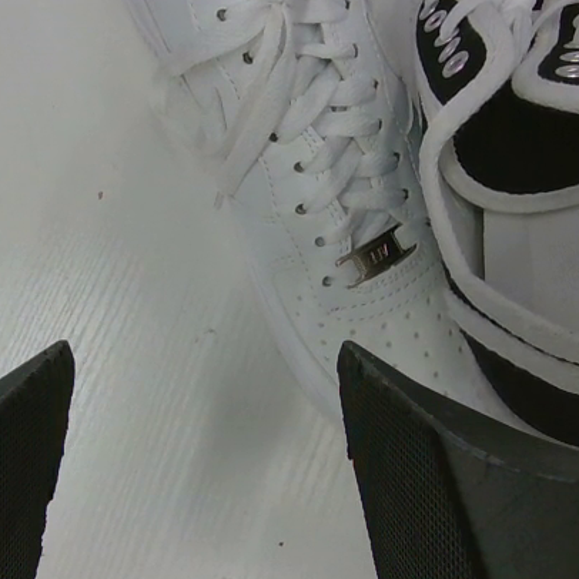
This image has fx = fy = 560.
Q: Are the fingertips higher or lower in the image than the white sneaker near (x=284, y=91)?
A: lower
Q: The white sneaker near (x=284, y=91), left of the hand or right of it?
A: right
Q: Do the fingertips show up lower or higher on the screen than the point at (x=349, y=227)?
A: lower
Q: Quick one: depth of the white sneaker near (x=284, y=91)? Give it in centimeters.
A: 16.6
